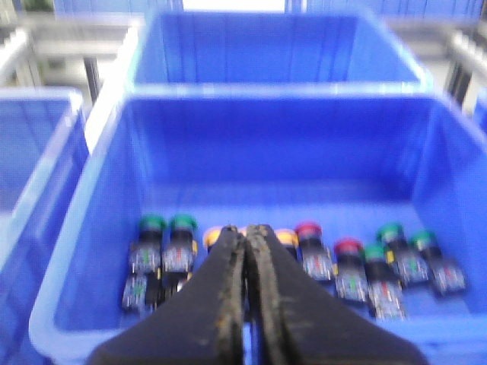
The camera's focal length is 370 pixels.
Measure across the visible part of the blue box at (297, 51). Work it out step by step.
True size ≈ 42.6 cm
Edges: (138, 47), (411, 54)
Apparent size = √((411 - 138)² + (54 - 47)²) = 273 px
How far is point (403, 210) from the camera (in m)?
0.552
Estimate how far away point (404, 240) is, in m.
0.476
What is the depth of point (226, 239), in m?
0.115
